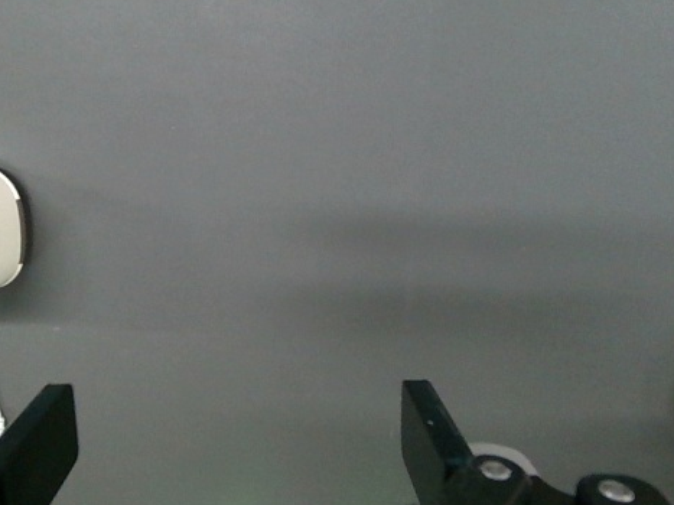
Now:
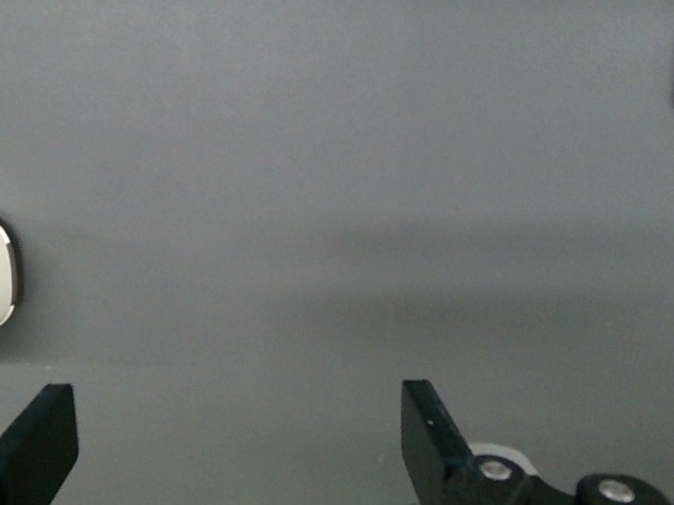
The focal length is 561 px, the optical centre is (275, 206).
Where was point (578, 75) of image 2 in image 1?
[618, 44]
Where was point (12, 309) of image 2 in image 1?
[20, 268]
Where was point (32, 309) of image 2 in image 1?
[40, 268]
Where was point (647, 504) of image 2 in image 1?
on the gripper
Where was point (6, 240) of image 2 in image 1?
[16, 196]
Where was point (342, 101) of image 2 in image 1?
[370, 63]
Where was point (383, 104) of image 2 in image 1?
[412, 67]
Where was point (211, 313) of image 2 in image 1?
[224, 279]
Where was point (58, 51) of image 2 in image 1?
out of view
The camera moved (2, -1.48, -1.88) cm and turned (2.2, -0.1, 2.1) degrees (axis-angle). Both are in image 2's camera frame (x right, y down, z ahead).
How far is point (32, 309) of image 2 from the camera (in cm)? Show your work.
Same point in image 1: (40, 268)
Lens distortion: small
Corrected for the turn = (40, 268) rotated by (-2.2, 0.1, -2.1) degrees = (43, 298)
Disparity in x = 43 − 32 = 11 px
Pixels from centre = 43 − 275 = -232 px
Depth = (focal length × move right − pixels from centre × move ahead) ÷ disparity = (561 × 2 − (-232) × (-1.88)) ÷ 11 = (1122 − 436.16) ÷ 11 = 685.84 ÷ 11 = 62.3 cm
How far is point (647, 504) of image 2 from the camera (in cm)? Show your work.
Same point in image 1: it moves with the camera, so can't triangulate
Depth by eye ≈ 9.3 cm
